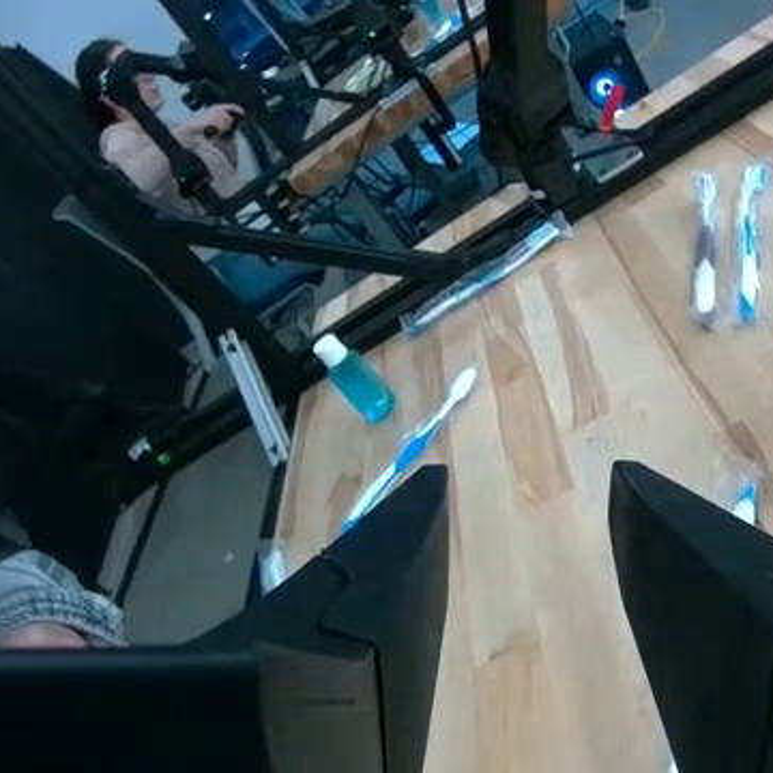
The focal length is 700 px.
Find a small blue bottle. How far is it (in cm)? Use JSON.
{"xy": [353, 381], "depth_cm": 62.6}
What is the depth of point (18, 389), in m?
0.731
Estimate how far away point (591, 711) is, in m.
0.341
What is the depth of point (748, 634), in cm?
6.8
